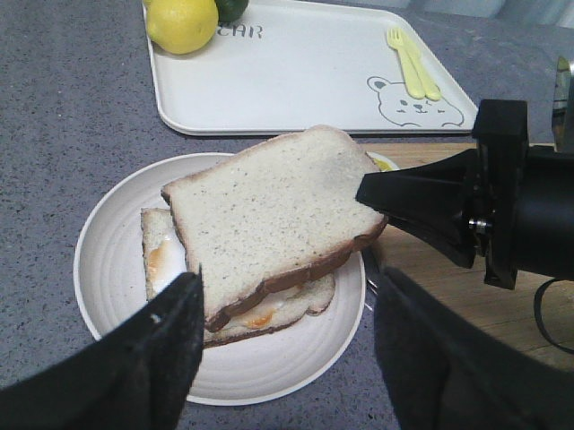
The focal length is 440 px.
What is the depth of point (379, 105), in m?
0.52
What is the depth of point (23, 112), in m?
0.38
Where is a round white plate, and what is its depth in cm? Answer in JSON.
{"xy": [264, 367], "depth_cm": 28.1}
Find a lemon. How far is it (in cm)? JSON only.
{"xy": [180, 26], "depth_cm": 44.5}
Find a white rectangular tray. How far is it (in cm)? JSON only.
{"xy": [296, 66], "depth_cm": 52.6}
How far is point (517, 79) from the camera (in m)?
0.65
